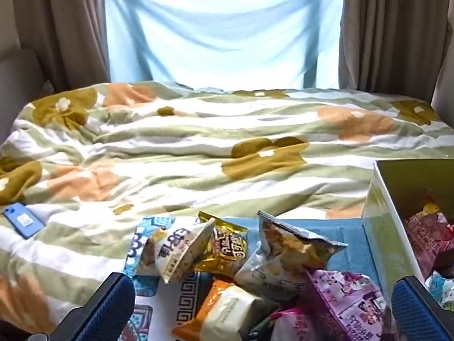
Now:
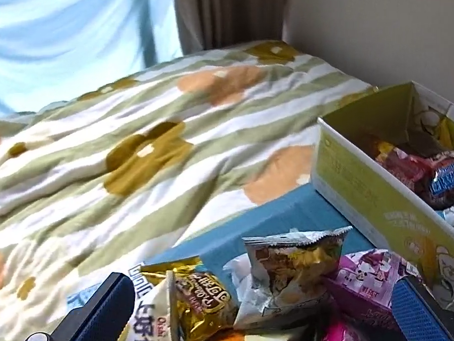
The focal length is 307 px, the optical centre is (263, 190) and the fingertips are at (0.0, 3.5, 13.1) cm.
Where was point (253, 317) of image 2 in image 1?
[247, 274]
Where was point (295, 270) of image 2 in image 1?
[282, 248]
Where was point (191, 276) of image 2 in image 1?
[229, 233]
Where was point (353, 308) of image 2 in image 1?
[316, 305]
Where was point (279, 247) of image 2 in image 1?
[280, 227]
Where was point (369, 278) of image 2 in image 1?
[336, 286]
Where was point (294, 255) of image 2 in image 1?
[288, 237]
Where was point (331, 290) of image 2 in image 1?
[307, 283]
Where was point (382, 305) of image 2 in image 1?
[334, 312]
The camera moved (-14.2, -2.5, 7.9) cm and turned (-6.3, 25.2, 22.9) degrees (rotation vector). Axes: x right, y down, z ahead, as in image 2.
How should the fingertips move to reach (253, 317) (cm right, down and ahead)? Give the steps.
Match in image 1: (247, 274)
Lens distortion: small
With the camera's turn undone = (247, 274) rotated by (6.3, -25.2, -22.9) degrees = (137, 274)
Shift in x = 137 − 253 = -116 px
Pixels from centre = 137 − 263 = -126 px
Depth = (focal length × move right − pixels from centre × move ahead) ÷ shift = (307 × (-14.2) − (-126) × 7.9) ÷ (-116) = (-4359.4 − (-995.4)) ÷ (-116) = -3364 ÷ (-116) = 29.0 cm
Right of the camera ≈ -1.1 cm
Down from the camera ≈ 12.8 cm
Offset = (right, down, depth) − fingertips = (-1.1, 12.8, 29.0) − (0.0, 3.5, 13.1) = (-1.1, 9.3, 15.9) cm
Would the fingertips close on that exact spot? no
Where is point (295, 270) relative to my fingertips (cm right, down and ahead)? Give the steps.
Match in image 1: (282, 248)
Lens distortion: small
With the camera's turn undone = (282, 248) rotated by (6.3, -25.2, -22.9) degrees = (162, 232)
Shift in x = 162 − 295 = -133 px
Pixels from centre = 162 − 263 = -101 px
Depth = (focal length × move right − pixels from centre × move ahead) ÷ shift = (307 × (-14.2) − (-101) × 7.9) ÷ (-133) = (-4359.4 − (-797.9)) ÷ (-133) = -3561.5 ÷ (-133) = 26.8 cm
Right of the camera ≈ 2.8 cm
Down from the camera ≈ 7.2 cm
Offset = (right, down, depth) − fingertips = (2.8, 7.2, 26.8) − (0.0, 3.5, 13.1) = (2.8, 3.7, 13.7) cm
Would the fingertips close on that exact spot? no
